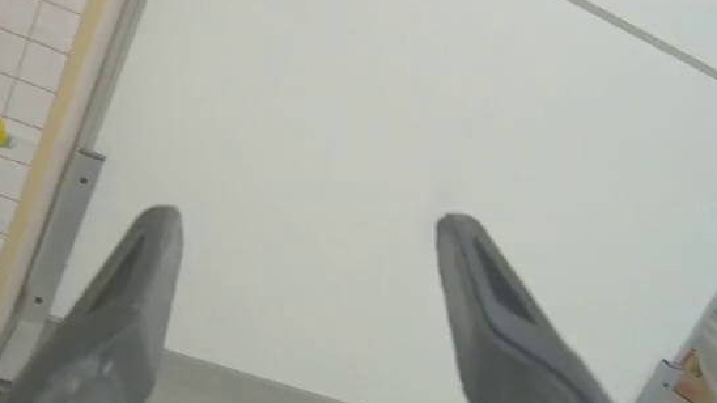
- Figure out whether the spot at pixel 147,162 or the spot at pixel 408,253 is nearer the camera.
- the spot at pixel 147,162
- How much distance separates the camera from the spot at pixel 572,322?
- 1.27 metres
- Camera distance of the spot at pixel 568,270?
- 1.23 metres
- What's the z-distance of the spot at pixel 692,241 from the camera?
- 1.27 metres
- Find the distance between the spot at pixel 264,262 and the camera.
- 1.10 metres
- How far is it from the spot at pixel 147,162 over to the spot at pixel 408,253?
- 0.47 metres
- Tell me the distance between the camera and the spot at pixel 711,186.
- 1.23 metres
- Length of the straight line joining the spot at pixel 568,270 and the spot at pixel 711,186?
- 0.29 metres
